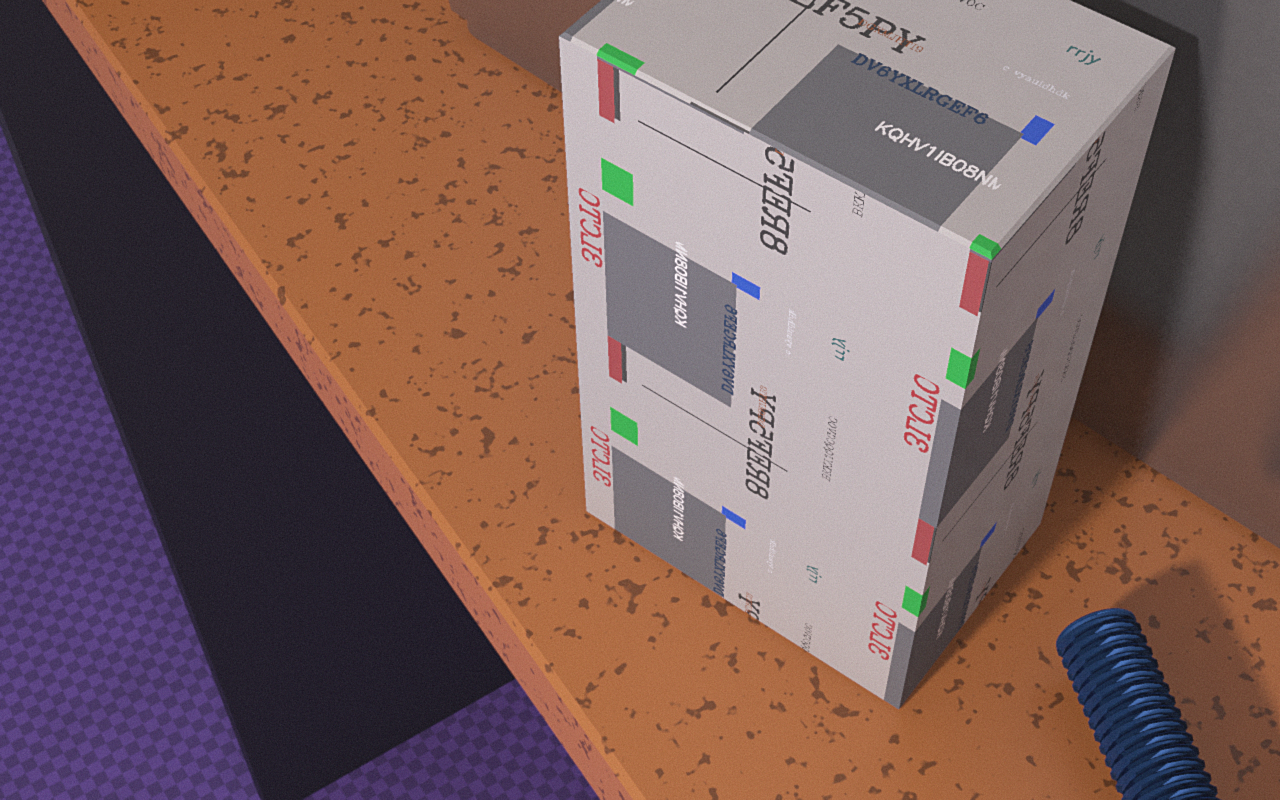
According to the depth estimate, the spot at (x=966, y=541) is 40.4 cm from the camera.
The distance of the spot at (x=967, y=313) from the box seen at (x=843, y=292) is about 2.7 cm.
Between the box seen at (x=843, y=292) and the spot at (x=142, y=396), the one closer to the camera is the box seen at (x=843, y=292).
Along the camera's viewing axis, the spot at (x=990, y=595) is 45.4 cm out.
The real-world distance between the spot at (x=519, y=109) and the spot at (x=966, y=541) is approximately 22.2 cm.
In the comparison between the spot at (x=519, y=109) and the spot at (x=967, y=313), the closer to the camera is the spot at (x=967, y=313).
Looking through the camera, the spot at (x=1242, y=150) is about 36.3 cm away.
